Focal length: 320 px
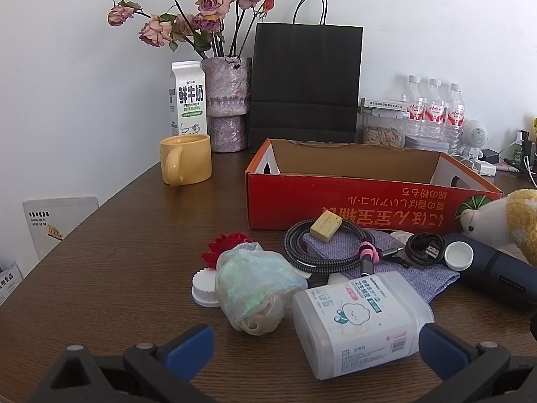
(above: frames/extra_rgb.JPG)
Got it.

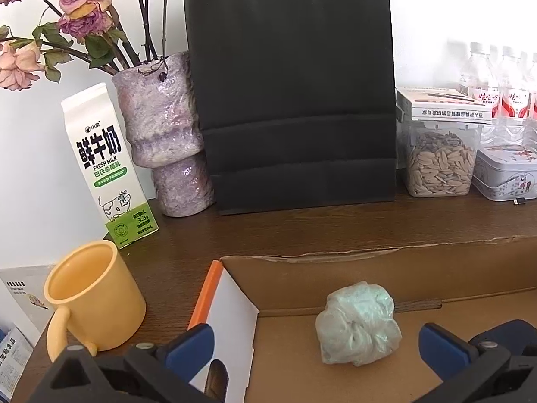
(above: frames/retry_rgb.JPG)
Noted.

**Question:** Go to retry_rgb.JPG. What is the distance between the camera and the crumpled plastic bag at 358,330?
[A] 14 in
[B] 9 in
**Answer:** B

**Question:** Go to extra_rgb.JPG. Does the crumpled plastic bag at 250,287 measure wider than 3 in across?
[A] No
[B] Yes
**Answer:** A

